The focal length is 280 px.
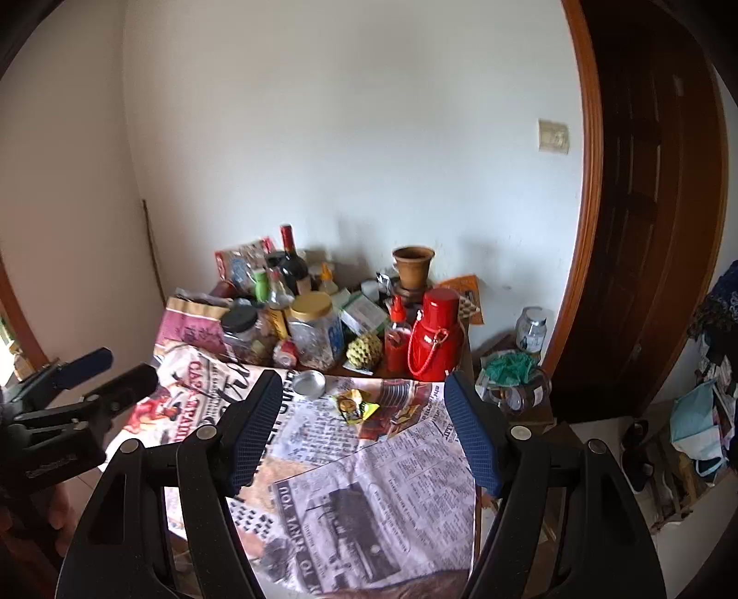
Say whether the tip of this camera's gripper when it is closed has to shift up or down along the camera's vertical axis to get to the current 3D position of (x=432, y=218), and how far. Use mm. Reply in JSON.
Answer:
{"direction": "up", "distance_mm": 264}

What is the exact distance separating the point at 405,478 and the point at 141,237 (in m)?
1.21

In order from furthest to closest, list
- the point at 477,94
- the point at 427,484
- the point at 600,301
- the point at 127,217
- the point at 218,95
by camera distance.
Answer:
1. the point at 600,301
2. the point at 127,217
3. the point at 218,95
4. the point at 477,94
5. the point at 427,484

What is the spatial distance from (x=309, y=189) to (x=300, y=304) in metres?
0.35

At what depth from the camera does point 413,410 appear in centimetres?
49.9

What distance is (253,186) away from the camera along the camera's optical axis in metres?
0.74

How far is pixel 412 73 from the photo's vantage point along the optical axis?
1.669ft

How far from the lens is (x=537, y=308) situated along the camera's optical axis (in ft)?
2.50

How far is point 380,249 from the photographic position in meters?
0.78

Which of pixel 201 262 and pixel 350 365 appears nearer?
pixel 350 365

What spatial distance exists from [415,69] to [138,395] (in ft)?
2.54

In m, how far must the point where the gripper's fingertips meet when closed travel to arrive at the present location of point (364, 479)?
0.35

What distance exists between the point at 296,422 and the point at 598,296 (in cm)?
178.1

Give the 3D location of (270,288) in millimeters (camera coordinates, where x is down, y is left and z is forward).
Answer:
(-44, 238, 717)

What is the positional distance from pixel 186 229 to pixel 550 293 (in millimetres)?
1248

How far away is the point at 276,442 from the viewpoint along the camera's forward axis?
1.507 feet

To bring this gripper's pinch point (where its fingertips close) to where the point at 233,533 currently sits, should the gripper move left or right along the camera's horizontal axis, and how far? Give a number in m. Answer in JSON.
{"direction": "left", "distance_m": 0.029}

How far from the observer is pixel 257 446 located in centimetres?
8.0

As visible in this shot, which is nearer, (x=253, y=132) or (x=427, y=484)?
(x=427, y=484)

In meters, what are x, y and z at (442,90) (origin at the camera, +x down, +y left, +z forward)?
(-0.517, -0.196, 0.519)

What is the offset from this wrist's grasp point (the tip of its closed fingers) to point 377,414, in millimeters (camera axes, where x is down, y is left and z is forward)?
(167, -30, 372)

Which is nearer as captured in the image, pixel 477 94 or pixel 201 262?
pixel 477 94

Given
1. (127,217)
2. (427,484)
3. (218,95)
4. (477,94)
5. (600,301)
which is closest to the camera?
(427,484)

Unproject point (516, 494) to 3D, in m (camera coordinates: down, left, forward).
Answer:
(0.046, -0.038, 0.050)

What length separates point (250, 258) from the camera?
33.56 inches

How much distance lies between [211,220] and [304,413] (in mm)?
703

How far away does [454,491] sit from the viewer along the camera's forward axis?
1.135 feet
